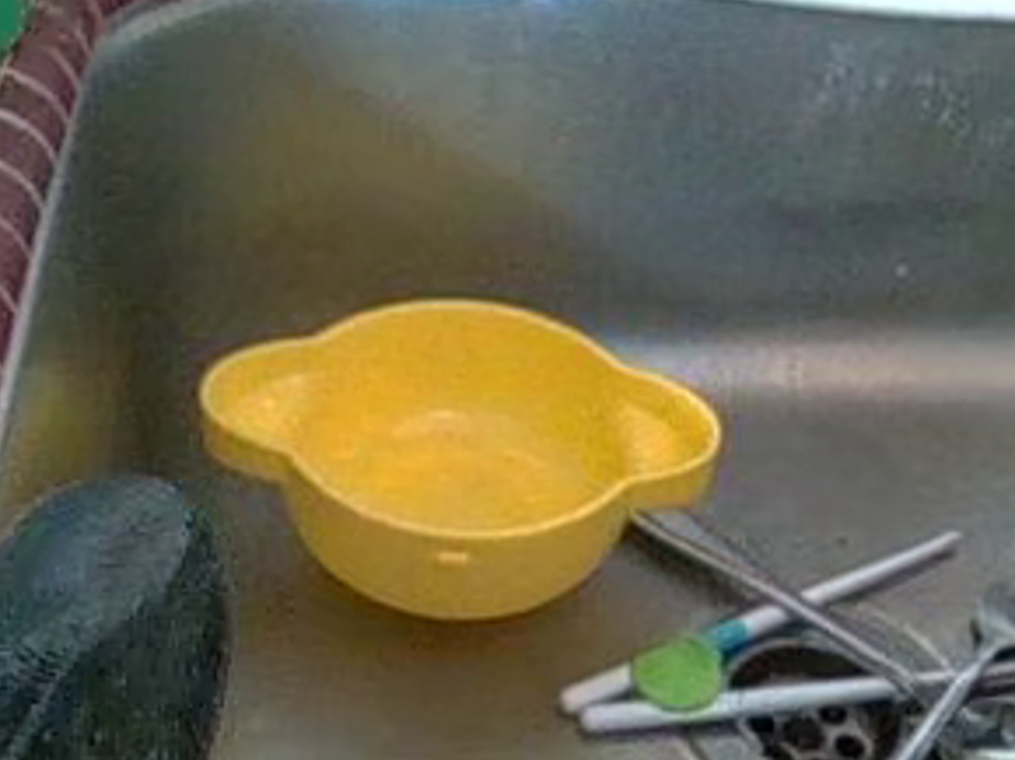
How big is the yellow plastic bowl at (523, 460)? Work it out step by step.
Physical span: about 13.4 cm
Opposite edges: (222, 460), (712, 460)
Span in pixels = 712 - 222 = 490 px
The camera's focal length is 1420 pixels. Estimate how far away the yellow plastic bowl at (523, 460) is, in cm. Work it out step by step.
Depth = focal length * physical span / span in pixels = 1420 * 13.4 / 490 = 38.8 cm
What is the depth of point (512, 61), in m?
0.42
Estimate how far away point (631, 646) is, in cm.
40.9
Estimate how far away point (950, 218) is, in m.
0.48
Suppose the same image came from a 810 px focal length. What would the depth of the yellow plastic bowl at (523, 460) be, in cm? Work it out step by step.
Depth = focal length * physical span / span in pixels = 810 * 13.4 / 490 = 22.2 cm
